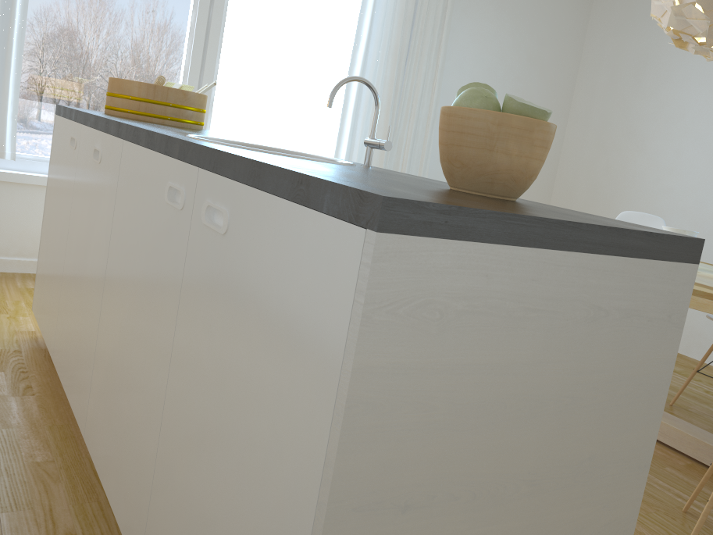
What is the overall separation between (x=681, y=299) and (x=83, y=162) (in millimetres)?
1791

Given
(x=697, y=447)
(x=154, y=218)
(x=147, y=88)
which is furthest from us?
(x=697, y=447)

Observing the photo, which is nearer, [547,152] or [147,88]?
[547,152]

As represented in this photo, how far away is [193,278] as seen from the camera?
123 cm

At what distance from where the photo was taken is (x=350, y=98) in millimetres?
4489

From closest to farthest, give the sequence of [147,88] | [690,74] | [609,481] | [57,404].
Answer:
1. [609,481]
2. [57,404]
3. [147,88]
4. [690,74]

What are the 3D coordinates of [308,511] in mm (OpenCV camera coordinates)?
(-57, 289, 835)

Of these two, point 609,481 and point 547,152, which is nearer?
point 609,481

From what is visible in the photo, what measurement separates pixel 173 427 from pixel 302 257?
55 centimetres

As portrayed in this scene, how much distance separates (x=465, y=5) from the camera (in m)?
4.83

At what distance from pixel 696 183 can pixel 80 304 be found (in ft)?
13.5

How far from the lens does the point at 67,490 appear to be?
5.92 ft

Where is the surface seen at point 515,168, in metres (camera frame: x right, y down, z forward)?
(0.27, -0.17, 1.15)

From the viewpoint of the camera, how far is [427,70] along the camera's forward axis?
15.5ft

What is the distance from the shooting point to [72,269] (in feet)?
7.18

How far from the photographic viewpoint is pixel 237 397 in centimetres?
103

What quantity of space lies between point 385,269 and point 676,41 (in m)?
2.60

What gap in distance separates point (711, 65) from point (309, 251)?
4654mm

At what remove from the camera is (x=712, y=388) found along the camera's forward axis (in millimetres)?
3965

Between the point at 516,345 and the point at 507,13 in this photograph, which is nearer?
the point at 516,345

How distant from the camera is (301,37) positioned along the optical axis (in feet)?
14.3

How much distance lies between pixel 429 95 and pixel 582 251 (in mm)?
4053

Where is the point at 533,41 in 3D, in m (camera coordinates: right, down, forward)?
(1.36, -1.73, 5.23)
